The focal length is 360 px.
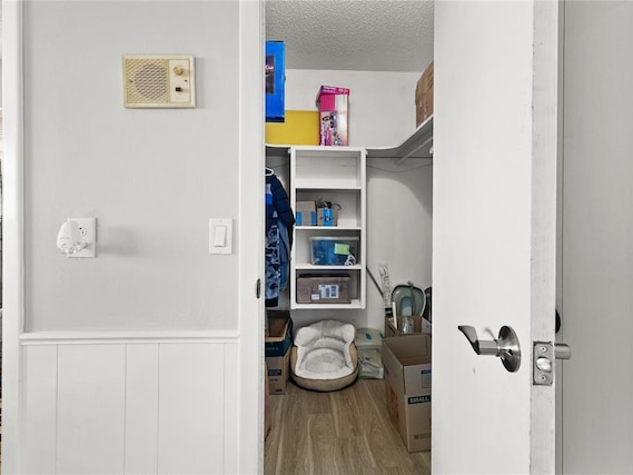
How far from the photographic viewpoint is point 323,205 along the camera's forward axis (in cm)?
296

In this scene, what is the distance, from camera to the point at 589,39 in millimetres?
699

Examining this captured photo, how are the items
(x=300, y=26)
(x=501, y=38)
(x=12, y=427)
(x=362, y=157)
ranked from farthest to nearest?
(x=362, y=157), (x=300, y=26), (x=12, y=427), (x=501, y=38)

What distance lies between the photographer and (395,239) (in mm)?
3158

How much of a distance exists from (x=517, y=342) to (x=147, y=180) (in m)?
1.07

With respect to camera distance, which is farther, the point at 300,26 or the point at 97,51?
the point at 300,26

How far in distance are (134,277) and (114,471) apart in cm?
59

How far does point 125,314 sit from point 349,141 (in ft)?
7.86

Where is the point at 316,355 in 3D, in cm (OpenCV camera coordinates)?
(0, 93, 285)

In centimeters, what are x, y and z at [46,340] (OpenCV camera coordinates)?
(-82, 31, 112)

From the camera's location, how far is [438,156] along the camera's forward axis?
1.16m

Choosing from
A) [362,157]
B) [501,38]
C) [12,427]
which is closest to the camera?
[501,38]

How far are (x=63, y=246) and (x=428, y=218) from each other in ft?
8.94

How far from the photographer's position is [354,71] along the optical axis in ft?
10.0

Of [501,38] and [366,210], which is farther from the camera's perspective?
[366,210]

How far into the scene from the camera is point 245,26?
110cm

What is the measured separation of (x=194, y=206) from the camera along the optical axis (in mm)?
1131

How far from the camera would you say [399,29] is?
243 cm

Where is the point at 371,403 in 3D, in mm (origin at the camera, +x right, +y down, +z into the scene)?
(362, 1097, 2387)

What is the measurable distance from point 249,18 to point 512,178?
0.91 meters

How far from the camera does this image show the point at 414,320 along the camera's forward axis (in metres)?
2.84

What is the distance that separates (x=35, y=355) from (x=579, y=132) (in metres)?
1.55

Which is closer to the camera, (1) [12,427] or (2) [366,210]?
(1) [12,427]
